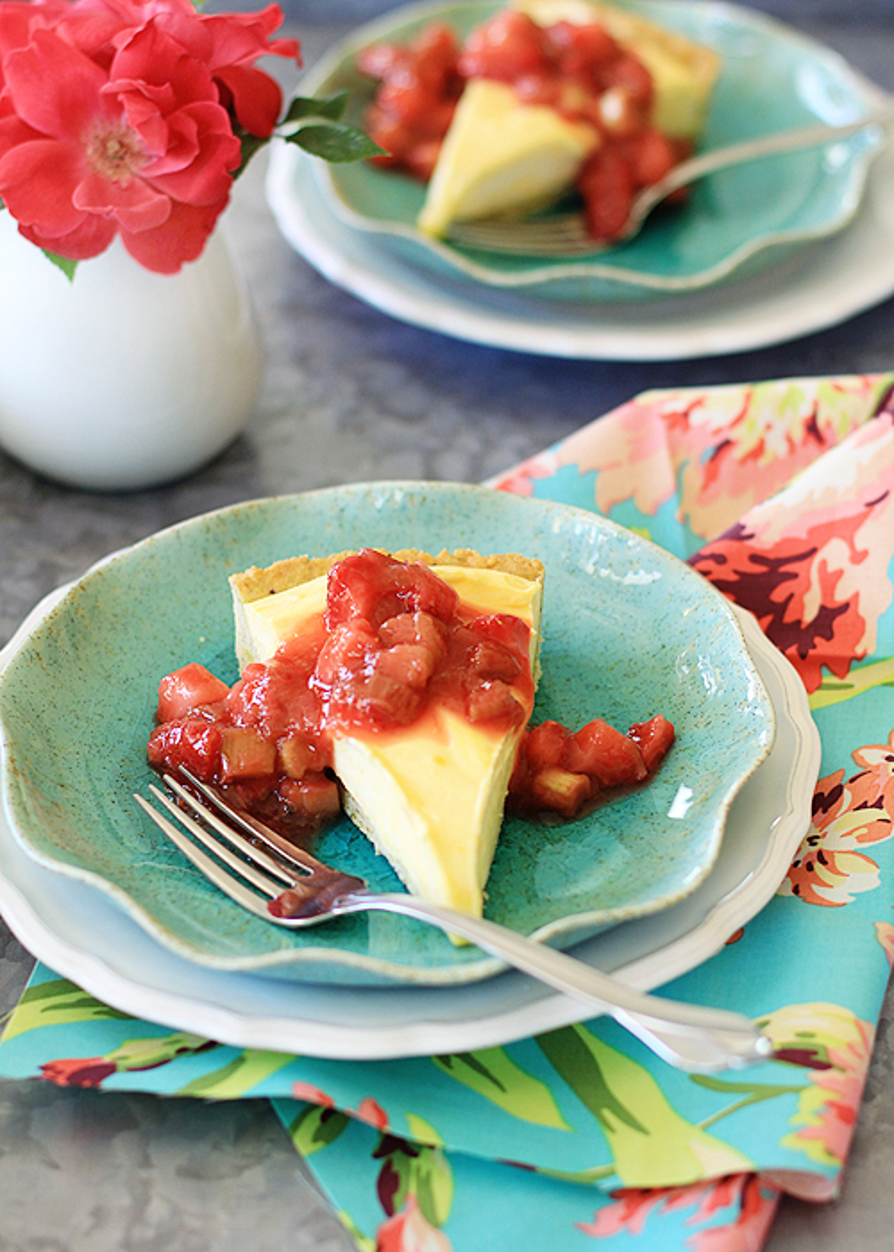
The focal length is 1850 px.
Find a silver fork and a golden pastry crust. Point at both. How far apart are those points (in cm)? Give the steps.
Silver fork: at (356, 896), depth ~ 48.6 cm
Golden pastry crust: at (322, 566), depth ~ 57.4 cm
Offset across the image ~ 9.1 cm
Depth offset = 57.4 - 48.6 = 8.8 cm
Distance = sqrt(offset across the image**2 + depth offset**2) = sqrt(9.1**2 + 8.8**2) = 12.7 cm
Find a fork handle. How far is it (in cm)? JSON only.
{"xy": [599, 989], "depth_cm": 44.9}
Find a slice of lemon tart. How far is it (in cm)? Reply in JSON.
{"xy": [403, 693], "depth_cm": 50.8}
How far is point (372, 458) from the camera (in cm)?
73.0
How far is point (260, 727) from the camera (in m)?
0.53
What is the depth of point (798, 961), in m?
0.49
